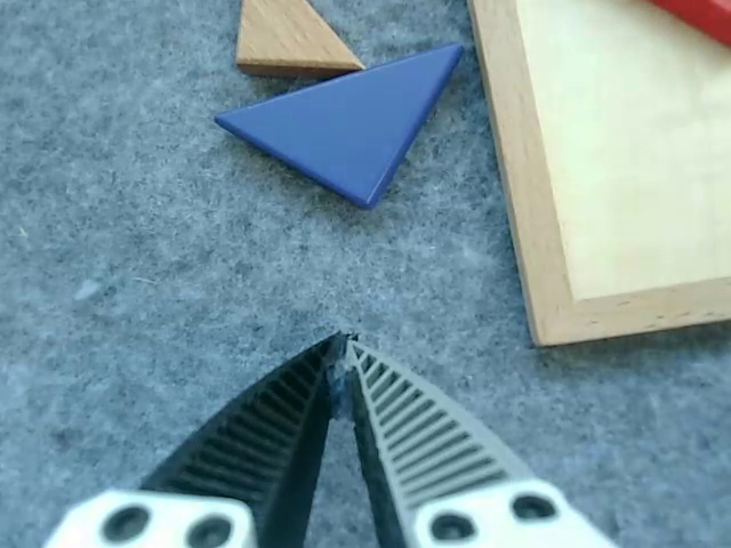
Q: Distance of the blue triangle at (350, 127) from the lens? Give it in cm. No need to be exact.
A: 13 cm
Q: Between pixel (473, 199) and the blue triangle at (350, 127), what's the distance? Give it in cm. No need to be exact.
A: 4 cm
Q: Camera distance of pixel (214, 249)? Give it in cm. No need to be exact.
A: 14 cm
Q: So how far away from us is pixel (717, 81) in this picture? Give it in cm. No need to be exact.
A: 12 cm
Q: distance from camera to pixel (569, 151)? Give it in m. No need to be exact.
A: 0.13 m
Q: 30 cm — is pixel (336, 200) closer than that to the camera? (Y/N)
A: Y
